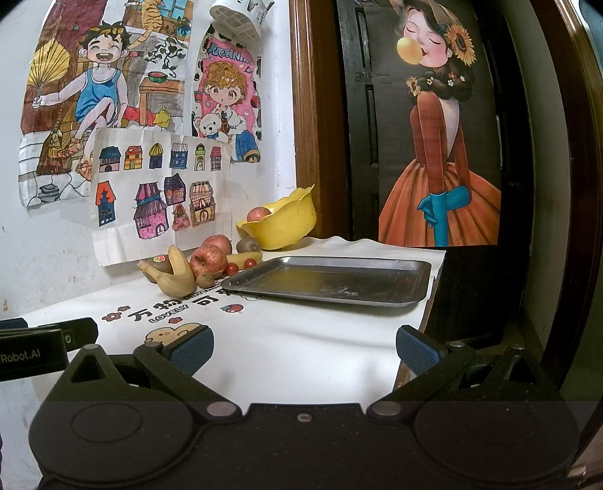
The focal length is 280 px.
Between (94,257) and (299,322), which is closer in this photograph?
(299,322)

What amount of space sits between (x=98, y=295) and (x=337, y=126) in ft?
2.85

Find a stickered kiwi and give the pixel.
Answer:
[160,262]

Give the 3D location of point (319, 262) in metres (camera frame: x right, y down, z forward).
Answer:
(0.028, 0.004, 0.548)

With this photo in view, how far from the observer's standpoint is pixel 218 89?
607 mm

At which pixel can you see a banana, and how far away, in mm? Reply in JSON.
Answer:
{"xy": [180, 273], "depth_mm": 424}

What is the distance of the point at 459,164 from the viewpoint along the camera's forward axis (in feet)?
3.23

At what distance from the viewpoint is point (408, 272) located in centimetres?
45.2

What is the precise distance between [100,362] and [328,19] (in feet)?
3.96

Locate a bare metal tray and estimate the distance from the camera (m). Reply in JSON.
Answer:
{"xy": [331, 279], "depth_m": 0.458}

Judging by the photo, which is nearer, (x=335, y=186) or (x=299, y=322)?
(x=299, y=322)

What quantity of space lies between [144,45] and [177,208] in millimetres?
390

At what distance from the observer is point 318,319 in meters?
0.33

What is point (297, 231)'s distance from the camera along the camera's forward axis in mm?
663

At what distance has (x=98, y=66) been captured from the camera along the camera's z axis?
32.8cm

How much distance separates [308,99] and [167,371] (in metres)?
0.87

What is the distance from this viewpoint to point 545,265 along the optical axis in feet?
3.47

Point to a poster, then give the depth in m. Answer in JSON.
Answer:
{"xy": [441, 150], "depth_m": 0.969}

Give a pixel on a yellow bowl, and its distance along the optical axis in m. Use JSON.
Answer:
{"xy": [286, 226], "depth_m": 0.643}

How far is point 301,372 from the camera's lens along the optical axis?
0.23 m

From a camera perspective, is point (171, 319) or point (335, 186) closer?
point (171, 319)

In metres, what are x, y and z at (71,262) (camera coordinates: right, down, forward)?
(-0.408, 0.005, 0.368)
